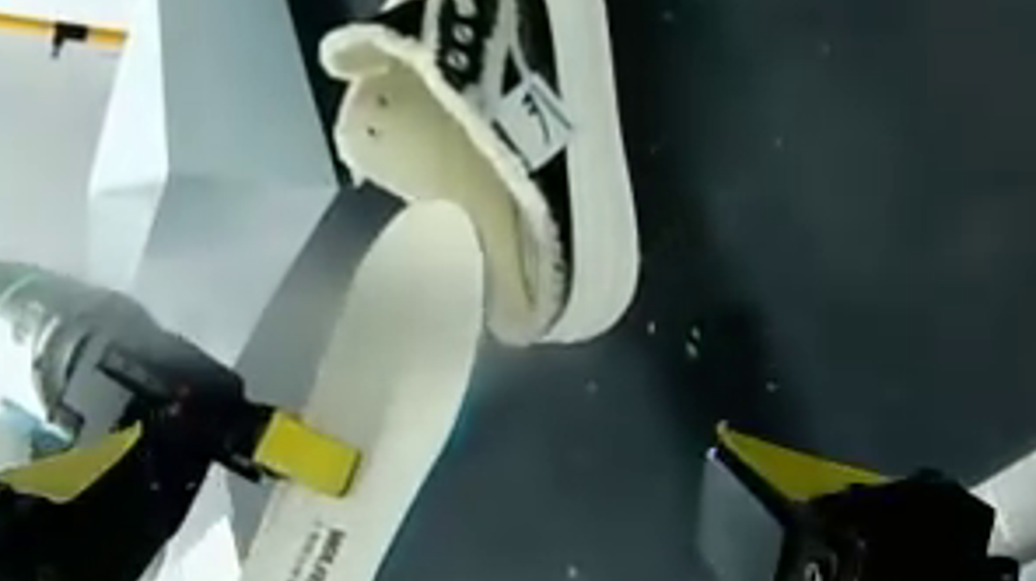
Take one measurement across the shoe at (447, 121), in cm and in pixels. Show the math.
Actual size ≈ 13.9 cm
Edges: (334, 138), (614, 98)
Size in the image = √((614 - 334)² + (138 - 98)²) = 283 px
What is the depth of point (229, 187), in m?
0.545
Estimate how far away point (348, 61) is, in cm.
33.3
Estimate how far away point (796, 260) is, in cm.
26.2
